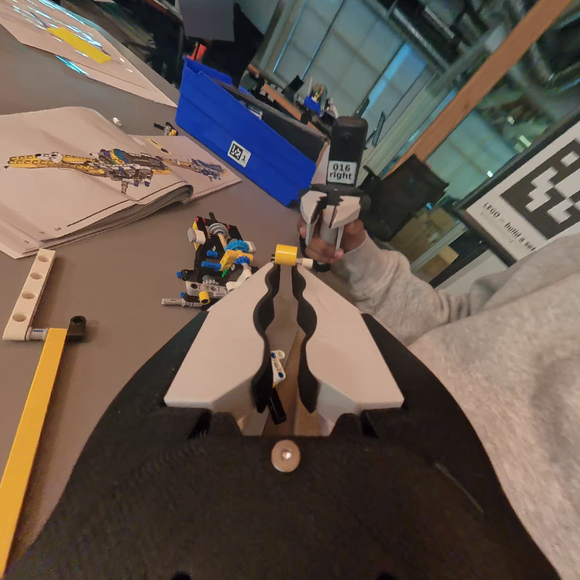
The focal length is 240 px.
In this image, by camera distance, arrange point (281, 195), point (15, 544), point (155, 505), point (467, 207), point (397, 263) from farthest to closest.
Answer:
1. point (467, 207)
2. point (281, 195)
3. point (397, 263)
4. point (15, 544)
5. point (155, 505)

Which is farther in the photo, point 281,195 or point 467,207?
point 467,207

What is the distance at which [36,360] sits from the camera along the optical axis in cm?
13.3

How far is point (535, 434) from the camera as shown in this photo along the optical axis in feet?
0.538

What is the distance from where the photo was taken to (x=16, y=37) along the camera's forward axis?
337 mm

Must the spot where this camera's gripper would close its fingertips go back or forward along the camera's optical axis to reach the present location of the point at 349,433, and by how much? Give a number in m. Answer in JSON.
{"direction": "back", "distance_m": 0.095}

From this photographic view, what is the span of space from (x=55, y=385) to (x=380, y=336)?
16.9 centimetres

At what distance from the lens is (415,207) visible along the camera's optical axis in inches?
83.01

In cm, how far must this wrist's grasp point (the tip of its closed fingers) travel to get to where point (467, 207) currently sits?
70.1

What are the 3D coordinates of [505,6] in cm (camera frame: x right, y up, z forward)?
(227.5, 298.9, 256.5)

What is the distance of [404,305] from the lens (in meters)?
0.391

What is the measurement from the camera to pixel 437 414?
62 mm

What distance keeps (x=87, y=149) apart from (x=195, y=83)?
0.285m

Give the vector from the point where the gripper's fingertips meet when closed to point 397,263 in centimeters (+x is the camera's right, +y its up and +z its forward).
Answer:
(17.3, 2.8, 23.8)

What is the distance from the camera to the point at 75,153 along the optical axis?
228 millimetres

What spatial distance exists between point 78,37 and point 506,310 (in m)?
0.829

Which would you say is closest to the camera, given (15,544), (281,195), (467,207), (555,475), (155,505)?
(155,505)

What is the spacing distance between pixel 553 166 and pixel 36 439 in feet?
2.919

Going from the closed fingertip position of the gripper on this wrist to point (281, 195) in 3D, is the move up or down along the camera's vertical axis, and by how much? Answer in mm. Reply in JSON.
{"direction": "up", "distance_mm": 181}

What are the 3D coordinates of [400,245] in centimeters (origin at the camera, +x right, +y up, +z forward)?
(195.6, 78.9, 431.1)

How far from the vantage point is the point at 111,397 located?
142mm

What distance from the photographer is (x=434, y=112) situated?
4464mm

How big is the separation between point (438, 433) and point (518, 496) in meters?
0.166

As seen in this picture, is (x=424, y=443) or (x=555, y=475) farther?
(x=555, y=475)

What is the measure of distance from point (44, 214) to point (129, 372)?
0.144 meters

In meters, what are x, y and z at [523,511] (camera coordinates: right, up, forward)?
(0.139, -0.132, 0.145)

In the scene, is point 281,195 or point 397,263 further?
point 281,195
